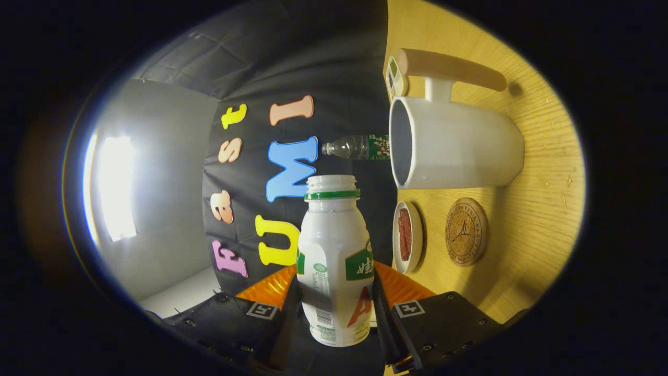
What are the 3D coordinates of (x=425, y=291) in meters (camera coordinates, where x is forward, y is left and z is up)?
(0.079, -0.053, -0.068)

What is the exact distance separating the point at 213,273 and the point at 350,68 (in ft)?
6.55

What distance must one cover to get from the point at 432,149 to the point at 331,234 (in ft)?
0.25

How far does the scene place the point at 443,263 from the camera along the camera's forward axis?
17.8cm

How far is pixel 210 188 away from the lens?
100.6 centimetres

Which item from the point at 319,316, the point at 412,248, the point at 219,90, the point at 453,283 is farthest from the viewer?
the point at 219,90

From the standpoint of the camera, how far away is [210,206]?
1.00 m

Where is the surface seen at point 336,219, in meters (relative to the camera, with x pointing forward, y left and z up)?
(0.099, 0.001, -0.017)

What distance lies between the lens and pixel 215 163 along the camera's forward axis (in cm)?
99.9

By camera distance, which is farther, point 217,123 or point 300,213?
point 217,123

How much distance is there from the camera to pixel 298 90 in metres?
0.84

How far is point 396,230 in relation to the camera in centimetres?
38.5

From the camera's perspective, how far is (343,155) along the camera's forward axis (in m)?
0.36

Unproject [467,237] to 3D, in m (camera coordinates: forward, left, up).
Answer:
(0.127, -0.125, -0.048)

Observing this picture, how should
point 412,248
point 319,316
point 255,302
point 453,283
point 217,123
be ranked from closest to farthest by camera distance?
point 255,302, point 319,316, point 453,283, point 412,248, point 217,123

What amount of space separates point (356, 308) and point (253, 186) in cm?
96.2

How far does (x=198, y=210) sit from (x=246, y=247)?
0.62 m

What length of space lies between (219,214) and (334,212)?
1.21m

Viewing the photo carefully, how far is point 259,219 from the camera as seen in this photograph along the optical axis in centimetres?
88.2

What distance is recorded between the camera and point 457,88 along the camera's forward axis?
0.402 feet

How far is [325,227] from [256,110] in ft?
3.89

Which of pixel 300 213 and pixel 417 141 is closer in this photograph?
pixel 417 141

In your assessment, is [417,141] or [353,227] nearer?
[417,141]
